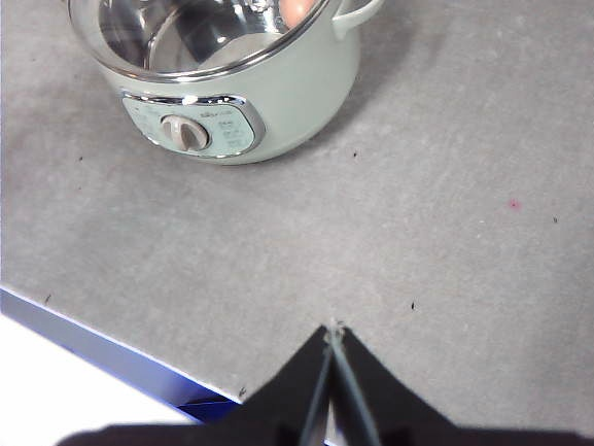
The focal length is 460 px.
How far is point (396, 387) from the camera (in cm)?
9.4
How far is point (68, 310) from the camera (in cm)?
43.8
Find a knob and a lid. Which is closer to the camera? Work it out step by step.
Knob: pixel (188, 136), depth ≈ 39.1 cm
Lid: pixel (161, 40), depth ≈ 46.4 cm
Depths: 39.1 < 46.4
Closer to the camera: knob
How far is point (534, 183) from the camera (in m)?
0.43
